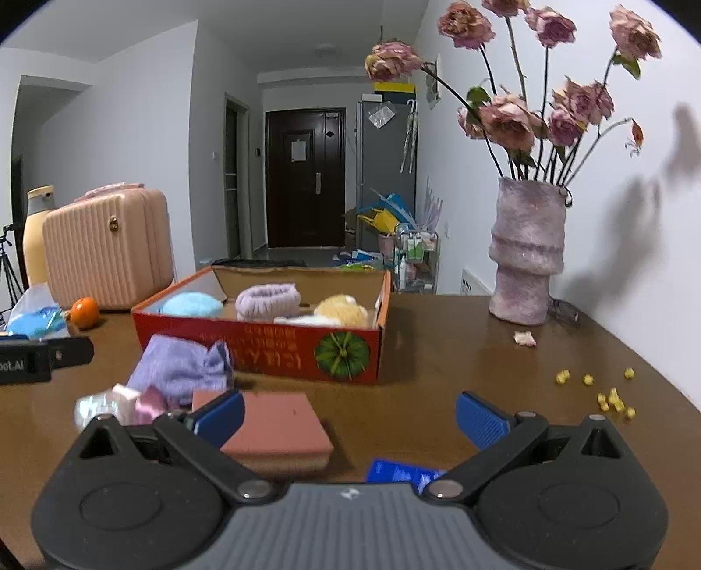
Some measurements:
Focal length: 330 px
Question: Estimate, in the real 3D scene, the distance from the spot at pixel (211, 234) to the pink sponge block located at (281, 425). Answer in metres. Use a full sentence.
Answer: The vector from the spot at pixel (211, 234) to the pink sponge block located at (281, 425) has a length of 3.23 meters.

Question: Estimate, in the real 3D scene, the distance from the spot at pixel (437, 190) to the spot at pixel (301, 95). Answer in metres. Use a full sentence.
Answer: The vector from the spot at pixel (437, 190) to the spot at pixel (301, 95) has a length of 3.31 meters.

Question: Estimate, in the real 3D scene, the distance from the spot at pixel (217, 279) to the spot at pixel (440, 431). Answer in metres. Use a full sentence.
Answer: The vector from the spot at pixel (217, 279) to the spot at pixel (440, 431) has a length of 0.48 meters.

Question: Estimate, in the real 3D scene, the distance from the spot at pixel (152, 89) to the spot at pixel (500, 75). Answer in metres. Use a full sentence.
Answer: The vector from the spot at pixel (152, 89) to the spot at pixel (500, 75) has a length of 2.88 meters.

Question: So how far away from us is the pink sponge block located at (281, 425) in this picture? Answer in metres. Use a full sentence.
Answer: Seen from the camera, the pink sponge block located at (281, 425) lies at a depth of 0.23 meters.

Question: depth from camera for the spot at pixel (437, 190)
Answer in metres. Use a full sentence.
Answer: In camera coordinates, the spot at pixel (437, 190) has a depth of 1.98 meters.

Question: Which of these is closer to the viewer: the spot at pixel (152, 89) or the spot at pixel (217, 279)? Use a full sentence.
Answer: In the comparison between the spot at pixel (152, 89) and the spot at pixel (217, 279), the closer to the camera is the spot at pixel (217, 279).

